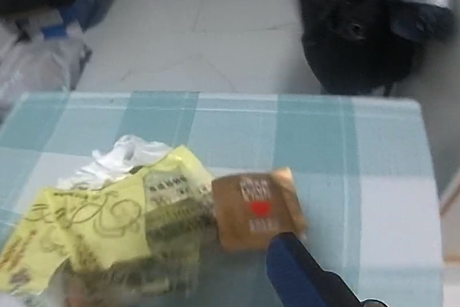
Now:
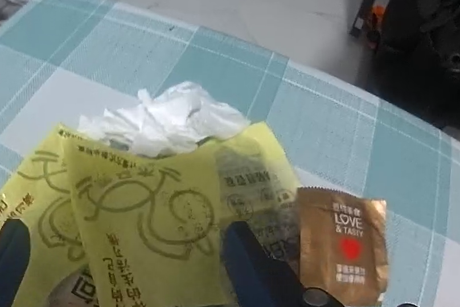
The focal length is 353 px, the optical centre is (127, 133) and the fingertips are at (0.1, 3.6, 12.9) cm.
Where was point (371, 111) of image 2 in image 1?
[271, 107]
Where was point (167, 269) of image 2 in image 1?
[111, 243]
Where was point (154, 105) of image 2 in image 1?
[103, 157]
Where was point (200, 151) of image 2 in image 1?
[132, 177]
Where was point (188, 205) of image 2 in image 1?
[123, 208]
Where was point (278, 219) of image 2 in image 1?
[194, 203]
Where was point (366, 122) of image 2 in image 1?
[267, 116]
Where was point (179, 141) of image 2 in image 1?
[117, 174]
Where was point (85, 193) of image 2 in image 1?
[61, 217]
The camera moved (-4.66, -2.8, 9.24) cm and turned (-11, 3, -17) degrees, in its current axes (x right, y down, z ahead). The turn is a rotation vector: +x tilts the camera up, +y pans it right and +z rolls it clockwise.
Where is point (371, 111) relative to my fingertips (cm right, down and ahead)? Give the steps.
In image 1: (271, 107)
Lens distortion: too large to triangulate
Depth by eye ≈ 20.1 cm
Right of the camera ≈ 16.8 cm
Down from the camera ≈ -1.5 cm
Offset = (right, down, depth) - fingertips = (16.8, -1.5, 20.1) - (0.1, 3.6, 12.9) = (16.7, -5.1, 7.2) cm
Would the fingertips close on that exact spot? no
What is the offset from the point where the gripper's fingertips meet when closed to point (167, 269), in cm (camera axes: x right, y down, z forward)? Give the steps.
In image 1: (111, 243)
Lens distortion: small
Corrected for the turn = (111, 243) rotated by (11, -3, 17) degrees = (73, 162)
Parallax in y = 162 - 269 = -107 px
Pixels from centre = 162 - 133 = 29 px
Depth = (focal length × move down - pixels from centre × move ahead) / parallax = (353 × (-2.8) - 29 × 9.24) / (-107) = (-988.4 - 267.96) / (-107) = -1256.36 / (-107) = 11.7 cm
Right of the camera ≈ 1.4 cm
Down from the camera ≈ 4.8 cm
Offset = (right, down, depth) - fingertips = (1.4, 4.8, 11.7) - (0.1, 3.6, 12.9) = (1.3, 1.2, -1.2) cm
Would the fingertips close on that exact spot? yes
